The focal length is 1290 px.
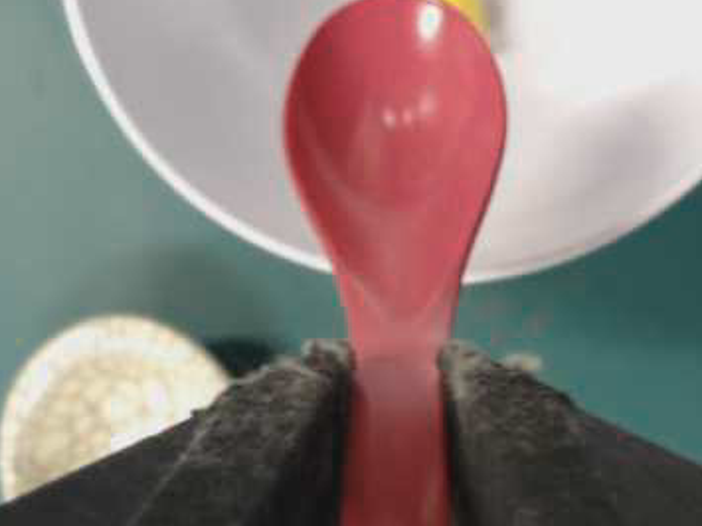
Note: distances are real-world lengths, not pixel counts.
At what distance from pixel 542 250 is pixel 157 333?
94 mm

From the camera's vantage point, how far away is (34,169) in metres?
0.337

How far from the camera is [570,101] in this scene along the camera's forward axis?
0.910 feet

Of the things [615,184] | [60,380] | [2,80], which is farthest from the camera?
[2,80]

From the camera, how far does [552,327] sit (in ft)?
0.951

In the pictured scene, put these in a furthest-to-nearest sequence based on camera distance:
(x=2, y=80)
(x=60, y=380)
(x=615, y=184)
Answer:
(x=2, y=80)
(x=60, y=380)
(x=615, y=184)

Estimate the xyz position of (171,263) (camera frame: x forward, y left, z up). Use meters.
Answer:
(0.326, 0.045, 0.000)

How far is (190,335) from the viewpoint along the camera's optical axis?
0.323 m

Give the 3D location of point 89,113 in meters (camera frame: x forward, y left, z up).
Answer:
(0.335, 0.067, 0.038)

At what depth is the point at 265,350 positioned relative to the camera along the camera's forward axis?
0.317 metres

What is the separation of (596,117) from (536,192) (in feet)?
0.080

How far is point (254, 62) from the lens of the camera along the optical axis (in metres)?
0.289

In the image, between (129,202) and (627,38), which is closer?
(627,38)

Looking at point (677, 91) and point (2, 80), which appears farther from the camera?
point (2, 80)

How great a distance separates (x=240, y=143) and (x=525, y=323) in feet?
0.252

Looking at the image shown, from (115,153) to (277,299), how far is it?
58 millimetres

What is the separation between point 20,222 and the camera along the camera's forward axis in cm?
33.8

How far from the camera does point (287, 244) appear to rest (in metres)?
0.241

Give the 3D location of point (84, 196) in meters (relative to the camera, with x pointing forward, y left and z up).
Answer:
(0.334, 0.068, 0.017)

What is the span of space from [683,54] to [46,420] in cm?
16.0

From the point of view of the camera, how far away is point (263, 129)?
0.914 feet

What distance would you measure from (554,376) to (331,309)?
5.9cm

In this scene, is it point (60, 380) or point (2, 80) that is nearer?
point (60, 380)
